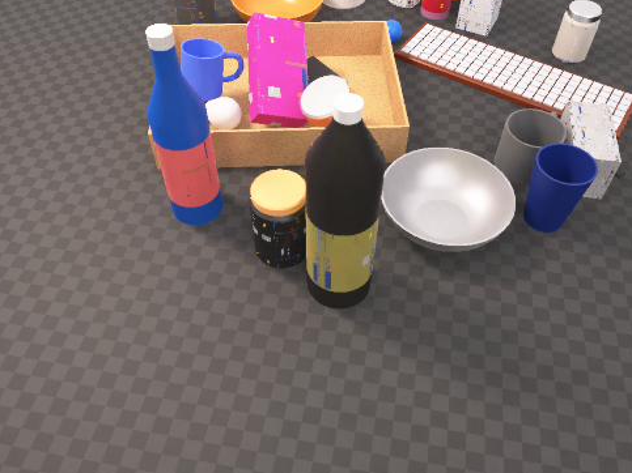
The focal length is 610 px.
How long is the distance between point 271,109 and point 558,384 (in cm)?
58.5

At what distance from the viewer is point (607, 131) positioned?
918 mm

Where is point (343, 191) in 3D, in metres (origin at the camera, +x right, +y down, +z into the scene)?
(0.029, -0.047, 0.634)

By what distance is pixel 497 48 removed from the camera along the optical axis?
1165 mm

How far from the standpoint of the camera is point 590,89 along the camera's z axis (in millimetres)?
1086

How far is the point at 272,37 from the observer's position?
3.303 feet

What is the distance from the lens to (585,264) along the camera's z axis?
859mm

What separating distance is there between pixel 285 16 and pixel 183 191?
0.58 m

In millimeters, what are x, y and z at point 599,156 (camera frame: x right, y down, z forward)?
(417, -118, 883)

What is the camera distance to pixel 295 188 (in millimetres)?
778

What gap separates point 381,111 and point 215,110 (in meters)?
0.29

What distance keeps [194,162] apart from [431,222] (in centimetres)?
35.6

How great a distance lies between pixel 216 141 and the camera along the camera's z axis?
0.94m

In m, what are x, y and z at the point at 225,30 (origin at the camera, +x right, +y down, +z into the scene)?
(-0.167, -0.381, 1.118)

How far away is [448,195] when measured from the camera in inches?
36.84

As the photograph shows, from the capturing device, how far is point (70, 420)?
71.5 centimetres

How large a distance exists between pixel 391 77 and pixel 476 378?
1.807 feet
